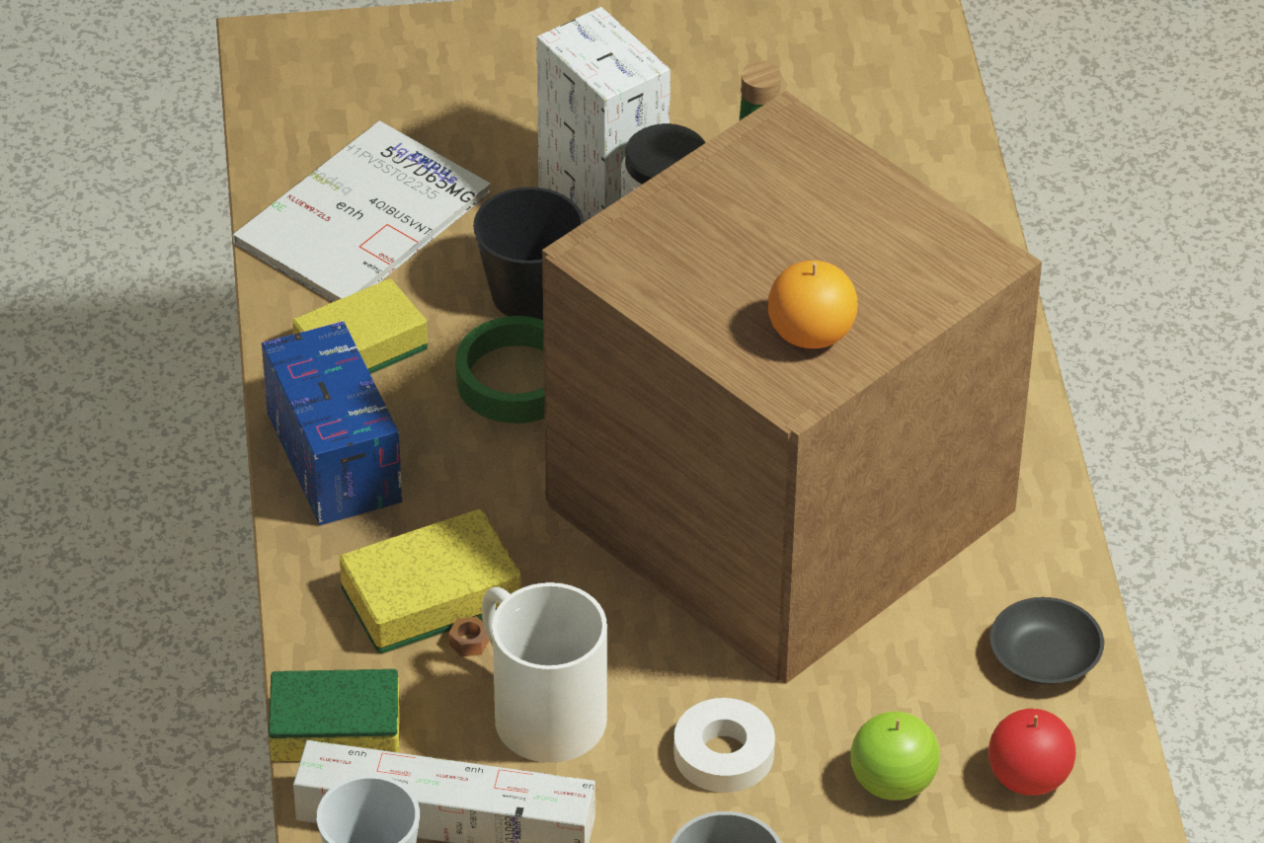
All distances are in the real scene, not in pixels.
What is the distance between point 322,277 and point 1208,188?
1428mm

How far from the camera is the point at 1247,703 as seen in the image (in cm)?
386.8

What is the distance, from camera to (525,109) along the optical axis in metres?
3.39

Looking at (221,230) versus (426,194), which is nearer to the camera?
(426,194)

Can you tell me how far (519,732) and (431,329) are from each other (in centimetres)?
44.0

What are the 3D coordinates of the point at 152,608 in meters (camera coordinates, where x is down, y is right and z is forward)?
(0.180, -0.462, 3.943)

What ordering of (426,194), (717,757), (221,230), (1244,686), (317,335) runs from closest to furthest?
(717,757), (317,335), (426,194), (1244,686), (221,230)

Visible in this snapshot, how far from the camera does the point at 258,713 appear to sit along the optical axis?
3.85m

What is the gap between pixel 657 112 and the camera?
10.523 feet

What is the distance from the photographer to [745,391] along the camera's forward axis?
9.195 ft

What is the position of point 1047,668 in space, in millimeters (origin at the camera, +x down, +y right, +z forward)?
(179, 301, 2965)

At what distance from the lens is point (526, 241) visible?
324.1cm

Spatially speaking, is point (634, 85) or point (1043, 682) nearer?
point (1043, 682)

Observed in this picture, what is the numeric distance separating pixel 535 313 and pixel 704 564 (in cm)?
34.6

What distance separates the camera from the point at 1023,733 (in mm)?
2855

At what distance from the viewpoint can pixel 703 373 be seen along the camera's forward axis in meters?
2.82

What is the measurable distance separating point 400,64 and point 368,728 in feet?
2.47
